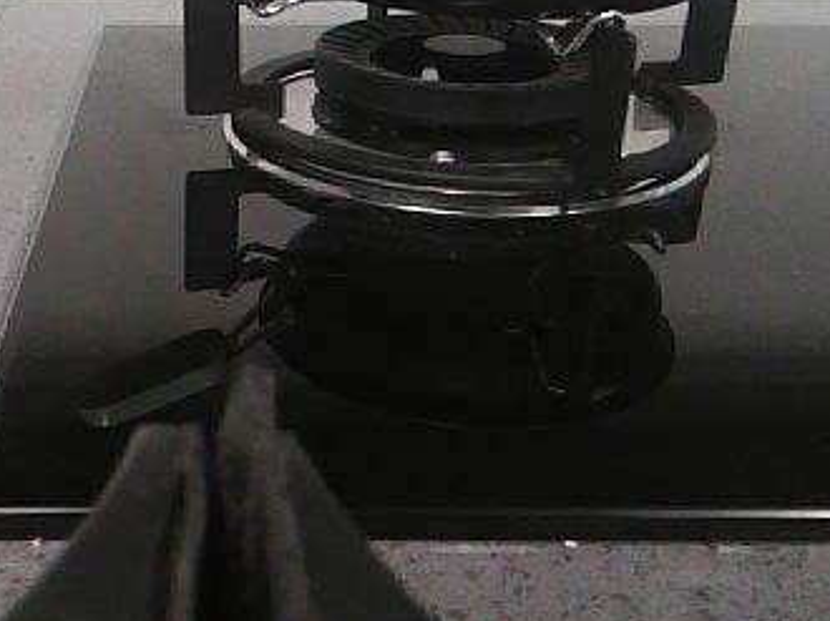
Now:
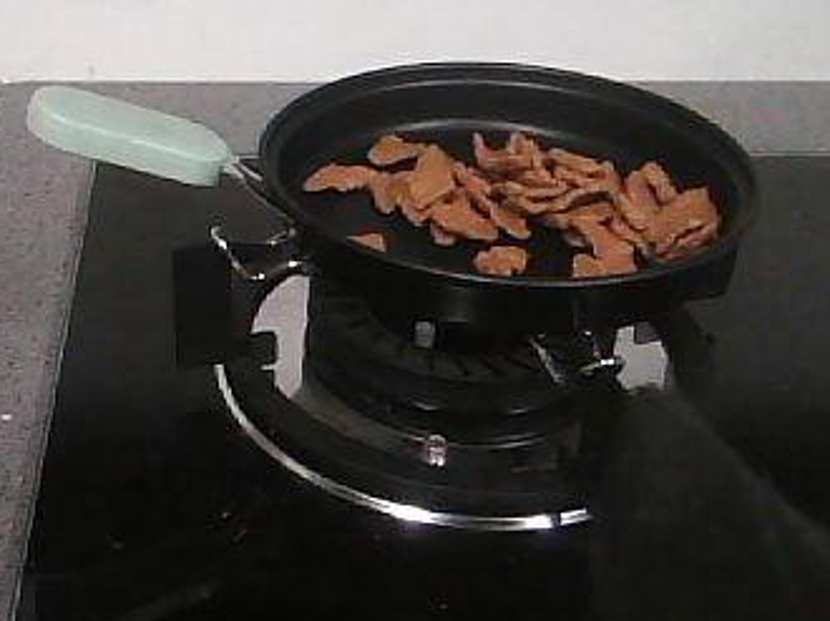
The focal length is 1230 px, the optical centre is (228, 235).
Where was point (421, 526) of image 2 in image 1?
[433, 220]
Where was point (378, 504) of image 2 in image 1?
[391, 198]
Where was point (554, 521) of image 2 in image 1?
[561, 210]
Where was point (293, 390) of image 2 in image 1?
[301, 129]
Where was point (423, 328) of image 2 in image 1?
[427, 70]
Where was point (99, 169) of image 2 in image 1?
[106, 36]
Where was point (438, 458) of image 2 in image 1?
[445, 161]
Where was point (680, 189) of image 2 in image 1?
out of view
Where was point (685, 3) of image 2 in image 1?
out of view
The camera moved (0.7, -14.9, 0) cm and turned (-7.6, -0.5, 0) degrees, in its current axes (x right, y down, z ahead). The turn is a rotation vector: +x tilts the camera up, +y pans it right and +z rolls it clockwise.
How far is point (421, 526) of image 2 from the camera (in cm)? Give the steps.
Same point in image 1: (433, 220)
Lens distortion: small
Without the rotation = (433, 220) rotated by (7.6, 0.5, 0) degrees = (446, 55)
Parallax in y = 55 − 526 = -471 px
Pixels from centre = 55 − 235 = -180 px
Depth = (focal length × move down − pixels from centre × move ahead) ÷ parallax = (1230 × (-14.9) − (-180) × 0) ÷ (-471) = (-18327 − 0) ÷ (-471) = -18327 ÷ (-471) = 38.9 cm
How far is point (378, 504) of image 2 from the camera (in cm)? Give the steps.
Same point in image 1: (391, 198)
Lens distortion: small
Without the rotation = (391, 198) rotated by (7.6, 0.5, 0) degrees = (404, 33)
Parallax in y = 33 − 504 = -471 px
Pixels from centre = 33 − 235 = -202 px
Depth = (focal length × move down − pixels from centre × move ahead) ÷ parallax = (1230 × (-14.9) − (-202) × 0) ÷ (-471) = (-18327 − 0) ÷ (-471) = -18327 ÷ (-471) = 38.9 cm
